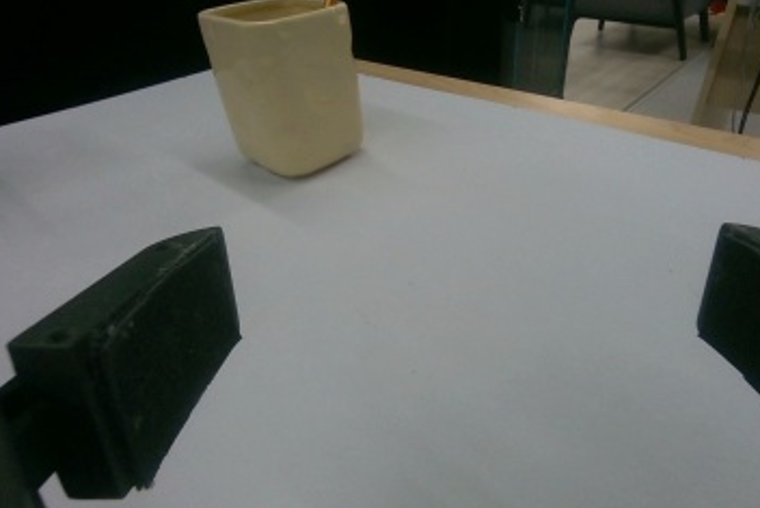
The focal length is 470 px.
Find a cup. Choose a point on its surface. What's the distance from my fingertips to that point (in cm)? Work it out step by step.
Where the fingertips would meet: at (470, 282), depth ≈ 11.2 cm
Cup: at (277, 39), depth ≈ 29.3 cm
Forward = object depth - fingertip depth = 29.3 - 11.2 = 18.1 cm
Right of the fingertips ≈ -10.6 cm
Down from the fingertips ≈ -14.1 cm
Total distance = sqrt(forward^2 + right^2 + down^2) = sqrt(18.1^2 + (-10.6)^2 + (-14.1)^2) = 25.3 cm
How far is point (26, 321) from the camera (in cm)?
24.4
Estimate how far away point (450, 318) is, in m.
0.235
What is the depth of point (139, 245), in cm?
29.5
